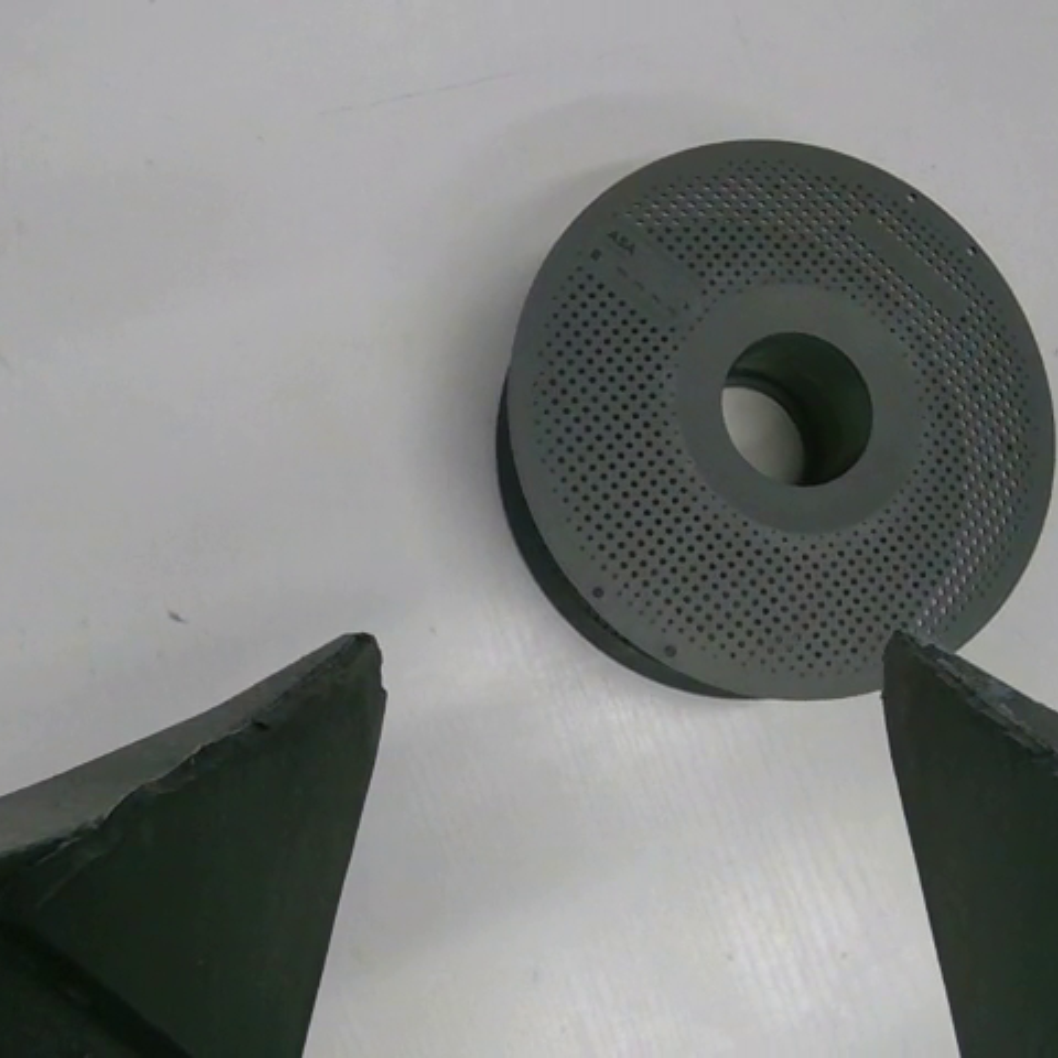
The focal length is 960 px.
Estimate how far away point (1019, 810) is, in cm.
9.6
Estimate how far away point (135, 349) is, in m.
0.36
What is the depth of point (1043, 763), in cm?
9.2
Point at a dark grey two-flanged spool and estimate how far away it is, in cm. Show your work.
Position in the image: (741, 583)
Edges: (750, 695), (805, 147)
Size in pixels = √((805 − 750)² + (695 − 147)²) = 551 px
True size ≈ 19.8 cm
Depth = focal length × true size / size in pixels = 960 × 19.8 / 551 = 34.5 cm
